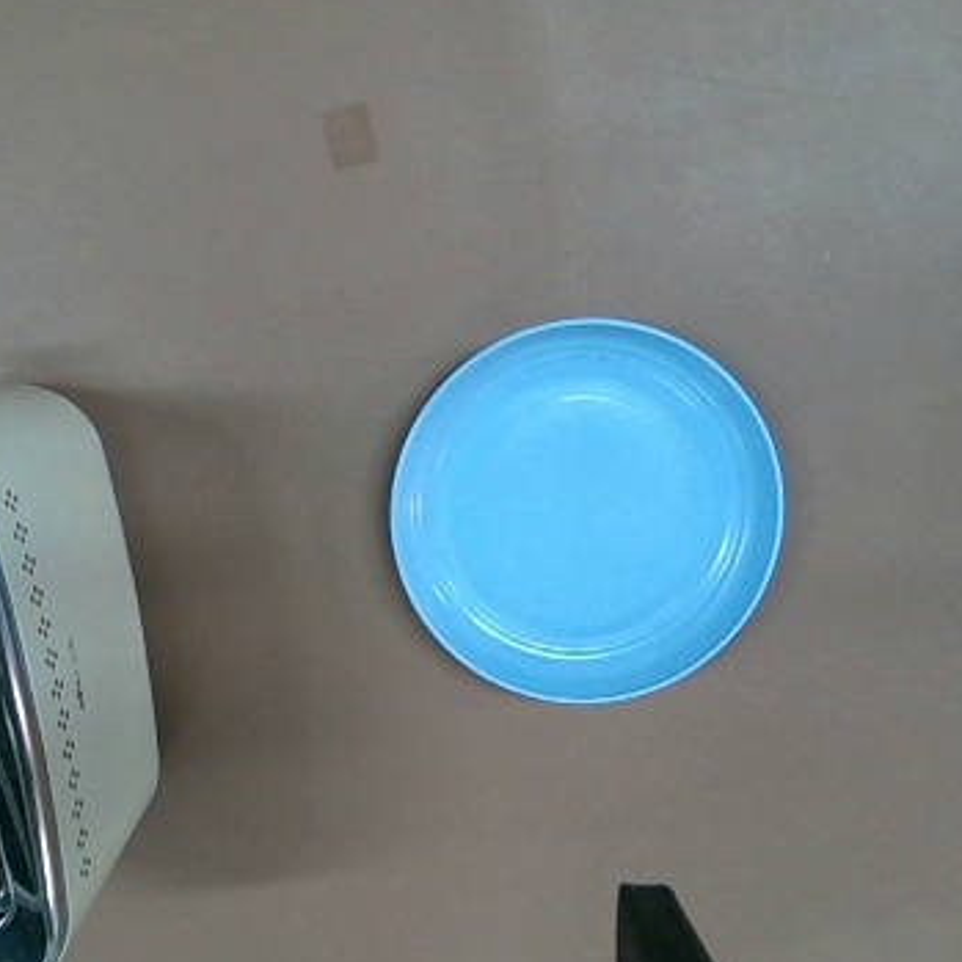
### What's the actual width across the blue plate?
approximately 20.2 cm

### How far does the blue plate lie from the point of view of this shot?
approximately 55.7 cm

